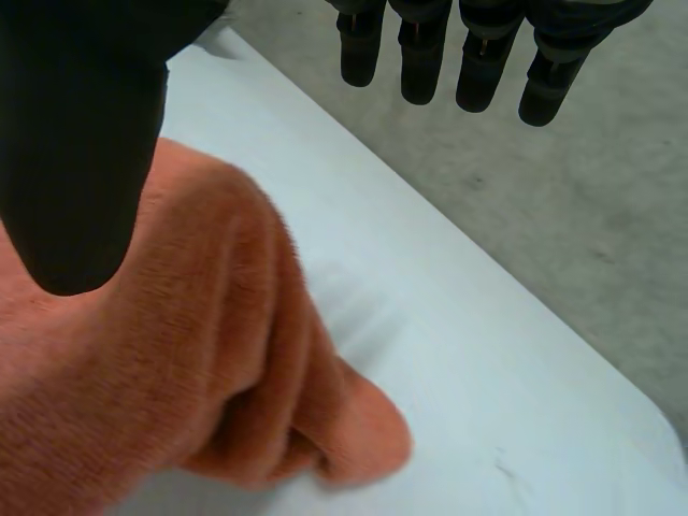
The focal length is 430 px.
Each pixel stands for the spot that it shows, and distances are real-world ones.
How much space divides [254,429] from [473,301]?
38.8 cm

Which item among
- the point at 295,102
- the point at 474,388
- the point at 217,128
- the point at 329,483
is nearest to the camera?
the point at 329,483

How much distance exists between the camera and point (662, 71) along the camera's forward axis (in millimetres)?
516

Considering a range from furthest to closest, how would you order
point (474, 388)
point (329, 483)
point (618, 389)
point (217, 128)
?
point (618, 389)
point (217, 128)
point (474, 388)
point (329, 483)

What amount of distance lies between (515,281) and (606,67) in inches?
12.37

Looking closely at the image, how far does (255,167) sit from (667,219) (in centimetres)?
53.2

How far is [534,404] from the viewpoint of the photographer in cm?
41.7

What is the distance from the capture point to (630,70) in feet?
1.742

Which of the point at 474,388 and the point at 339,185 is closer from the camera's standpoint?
the point at 474,388

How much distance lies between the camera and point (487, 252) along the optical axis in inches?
26.67

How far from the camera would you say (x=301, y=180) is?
49.1 centimetres

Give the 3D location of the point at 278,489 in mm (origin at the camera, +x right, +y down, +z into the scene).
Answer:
(-32, 123, 221)

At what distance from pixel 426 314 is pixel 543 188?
12.64 inches

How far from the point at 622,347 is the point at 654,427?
11.5cm

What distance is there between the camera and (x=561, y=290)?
0.638 meters

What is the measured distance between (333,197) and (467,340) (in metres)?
0.219

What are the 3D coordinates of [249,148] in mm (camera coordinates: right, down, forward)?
(-101, -119, 475)

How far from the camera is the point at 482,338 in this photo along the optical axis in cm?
45.7

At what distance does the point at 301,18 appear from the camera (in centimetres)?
72.8

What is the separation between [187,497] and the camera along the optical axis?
195 mm

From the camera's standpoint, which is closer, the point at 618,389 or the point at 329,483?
the point at 329,483

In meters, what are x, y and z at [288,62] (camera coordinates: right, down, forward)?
(-0.093, -0.346, 0.761)
